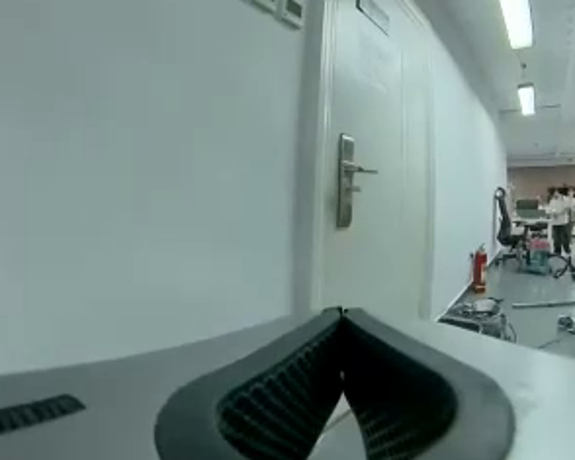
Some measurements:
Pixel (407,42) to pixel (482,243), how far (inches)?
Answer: Somewhere around 107.9 inches.
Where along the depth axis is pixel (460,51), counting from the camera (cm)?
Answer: Approximately 230.2 centimeters.
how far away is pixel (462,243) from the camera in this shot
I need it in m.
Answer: Close to 2.471 meters.
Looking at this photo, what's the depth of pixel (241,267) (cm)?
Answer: Roughly 84.5 centimeters.
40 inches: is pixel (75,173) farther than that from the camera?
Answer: nope
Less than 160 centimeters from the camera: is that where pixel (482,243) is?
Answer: nope
